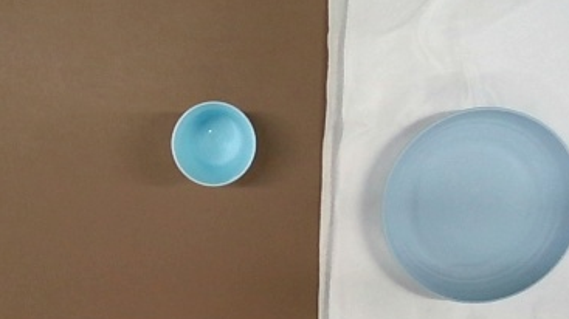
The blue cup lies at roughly 608 mm from the camera.
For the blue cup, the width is 82 mm.
